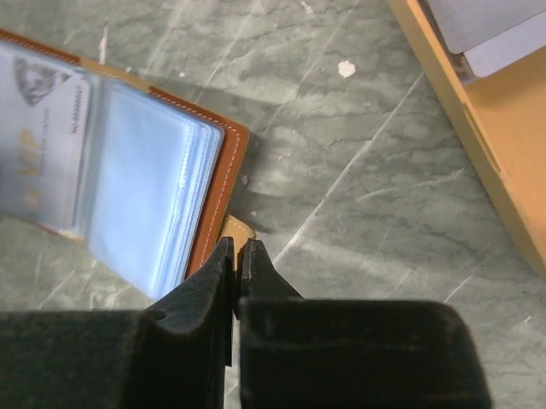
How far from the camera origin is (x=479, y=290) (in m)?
0.175

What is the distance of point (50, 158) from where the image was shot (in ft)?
0.622

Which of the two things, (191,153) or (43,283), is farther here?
(43,283)

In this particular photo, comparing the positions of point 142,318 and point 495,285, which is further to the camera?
point 495,285

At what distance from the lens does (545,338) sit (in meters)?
0.176

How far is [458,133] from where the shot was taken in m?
0.151

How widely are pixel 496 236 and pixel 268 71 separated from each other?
0.125 meters

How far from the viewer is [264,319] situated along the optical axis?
3.3 cm

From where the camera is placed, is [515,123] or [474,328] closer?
[515,123]

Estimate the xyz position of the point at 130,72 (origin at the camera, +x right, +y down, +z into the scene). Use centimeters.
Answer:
(-7.0, -6.5, 17.9)

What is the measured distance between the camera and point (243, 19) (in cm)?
16.1

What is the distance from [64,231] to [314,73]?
16.0cm

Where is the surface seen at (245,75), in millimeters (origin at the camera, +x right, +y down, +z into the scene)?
(-13, -59, 168)

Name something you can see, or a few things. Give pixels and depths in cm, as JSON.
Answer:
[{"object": "orange oval tray", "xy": [539, 163], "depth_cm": 15.0}]

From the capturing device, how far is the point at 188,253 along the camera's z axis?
6.90 inches

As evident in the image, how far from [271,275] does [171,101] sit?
10.1 cm

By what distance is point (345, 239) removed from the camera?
0.596ft

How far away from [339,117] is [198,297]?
0.110 meters
